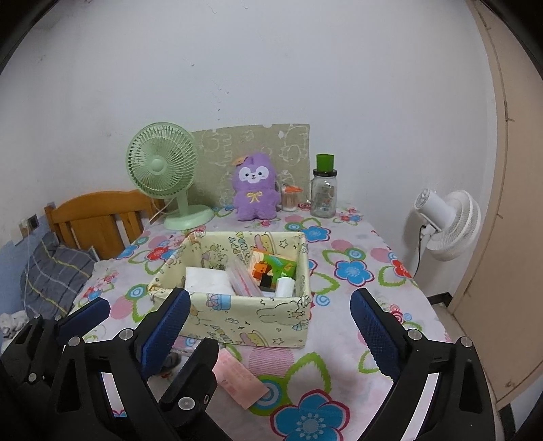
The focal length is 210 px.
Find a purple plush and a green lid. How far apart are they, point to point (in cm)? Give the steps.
Purple plush: pixel (257, 198), depth ~ 61.6 cm
Green lid: pixel (325, 161), depth ~ 56.4 cm
Gap in the image plane ~ 22.1 cm
Depth gap = 61.6 - 56.4 = 5.2 cm
Distance = sqrt(gap in the image plane**2 + depth gap**2) = sqrt(22.1**2 + 5.2**2) = 22.7 cm
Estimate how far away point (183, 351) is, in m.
0.25
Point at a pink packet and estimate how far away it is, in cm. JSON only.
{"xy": [232, 376], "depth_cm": 20.9}
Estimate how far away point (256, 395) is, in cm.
19.0
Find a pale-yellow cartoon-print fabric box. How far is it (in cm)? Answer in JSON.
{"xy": [229, 319], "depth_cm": 22.8}
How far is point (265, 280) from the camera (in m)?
0.33
